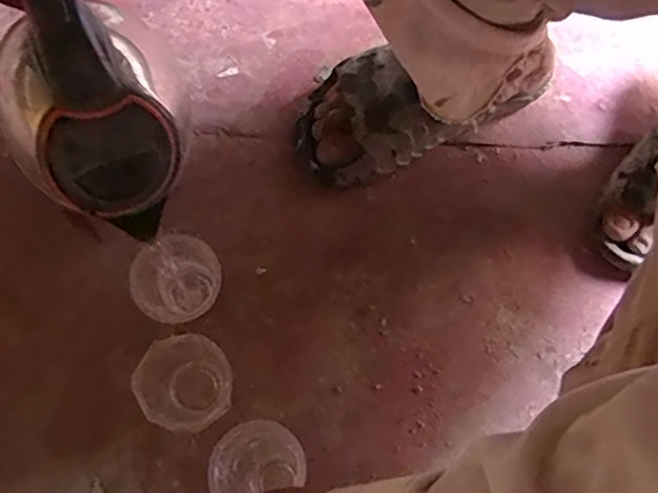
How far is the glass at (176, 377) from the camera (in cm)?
53.7
